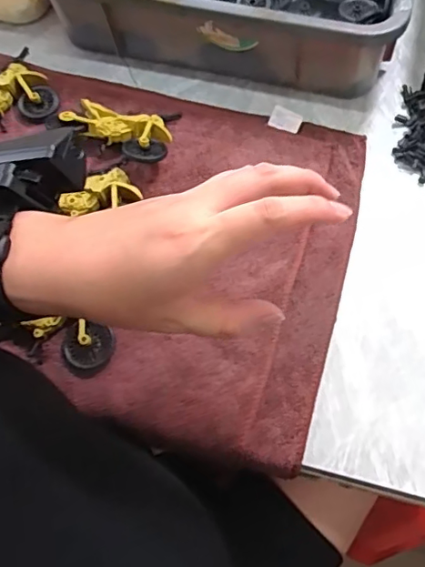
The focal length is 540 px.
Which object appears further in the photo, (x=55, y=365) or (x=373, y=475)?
(x=55, y=365)

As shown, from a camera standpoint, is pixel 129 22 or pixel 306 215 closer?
pixel 306 215

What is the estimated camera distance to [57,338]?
428 mm

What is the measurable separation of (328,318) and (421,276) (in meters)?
0.087

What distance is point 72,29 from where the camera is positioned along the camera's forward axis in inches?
21.03

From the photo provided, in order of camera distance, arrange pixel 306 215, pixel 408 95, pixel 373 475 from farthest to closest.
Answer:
pixel 408 95
pixel 373 475
pixel 306 215

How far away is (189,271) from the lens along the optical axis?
24.9cm

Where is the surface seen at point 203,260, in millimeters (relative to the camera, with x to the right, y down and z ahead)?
(-4, -11, 248)

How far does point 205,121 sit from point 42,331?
0.238m

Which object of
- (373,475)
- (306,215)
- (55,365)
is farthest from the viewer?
(55,365)

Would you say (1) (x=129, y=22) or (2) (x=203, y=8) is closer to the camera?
(2) (x=203, y=8)

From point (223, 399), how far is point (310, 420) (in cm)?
6.4

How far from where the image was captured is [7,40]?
0.563 metres

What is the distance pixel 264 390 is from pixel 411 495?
0.119 meters

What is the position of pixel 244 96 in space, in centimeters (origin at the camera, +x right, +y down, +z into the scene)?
(3.1, -18.7, 51.4)

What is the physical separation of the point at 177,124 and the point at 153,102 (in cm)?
3.9

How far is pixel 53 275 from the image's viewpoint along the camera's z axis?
264 mm

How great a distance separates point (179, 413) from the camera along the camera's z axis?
39.9 centimetres

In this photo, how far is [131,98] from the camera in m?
0.517

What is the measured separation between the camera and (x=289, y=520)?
46.2 centimetres

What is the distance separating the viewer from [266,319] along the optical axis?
10.79 inches

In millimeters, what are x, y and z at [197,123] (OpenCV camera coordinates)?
(-15, -153, 499)

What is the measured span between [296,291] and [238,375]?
0.257ft
